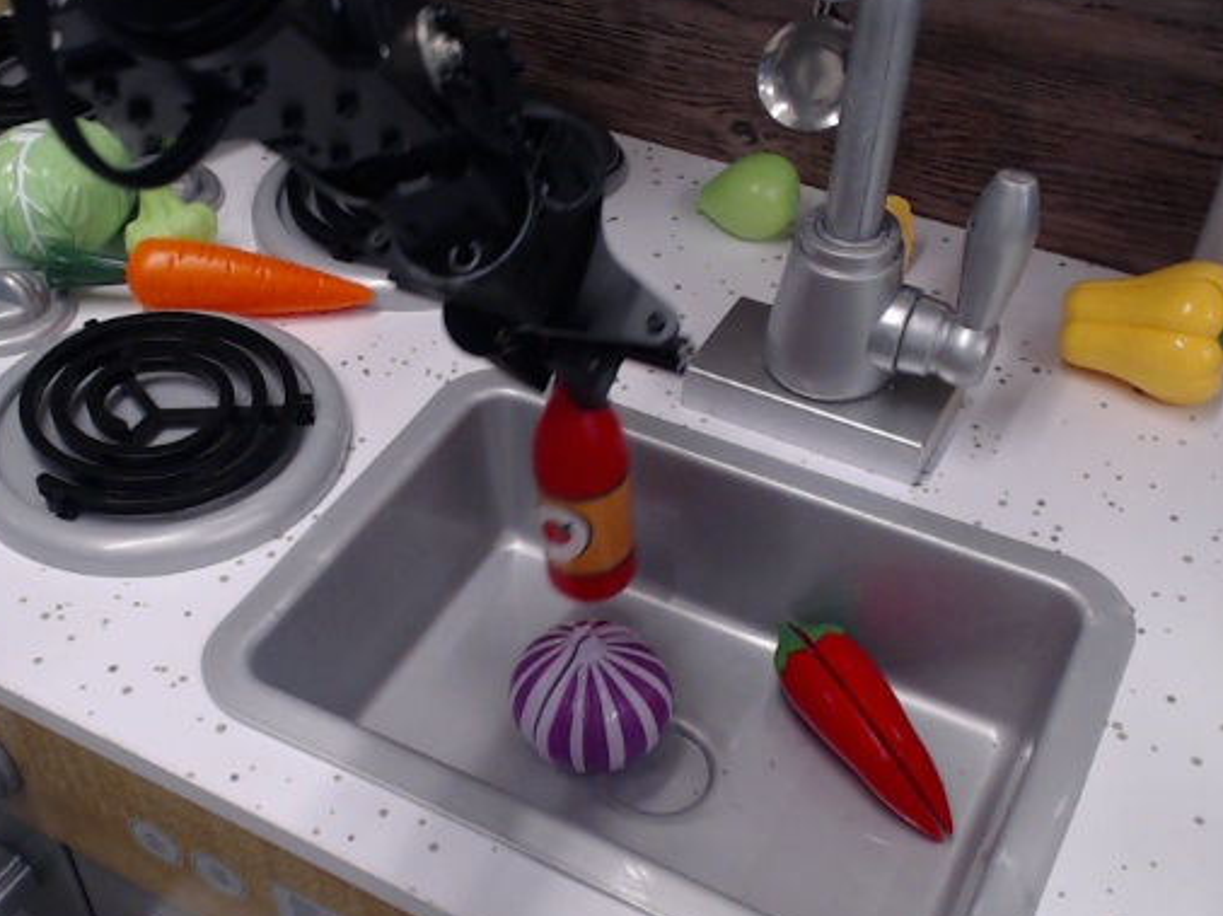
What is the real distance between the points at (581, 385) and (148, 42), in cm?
21.7
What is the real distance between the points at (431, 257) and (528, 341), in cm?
9.8
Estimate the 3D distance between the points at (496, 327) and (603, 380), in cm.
3.9
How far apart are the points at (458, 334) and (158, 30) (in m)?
0.211
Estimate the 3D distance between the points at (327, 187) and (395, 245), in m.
0.040
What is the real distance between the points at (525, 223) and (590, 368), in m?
0.066
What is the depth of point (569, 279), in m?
0.418
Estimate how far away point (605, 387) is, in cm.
44.8
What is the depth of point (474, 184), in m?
0.351
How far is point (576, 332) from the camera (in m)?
0.414
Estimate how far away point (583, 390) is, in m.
0.452
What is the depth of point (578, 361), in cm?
42.8
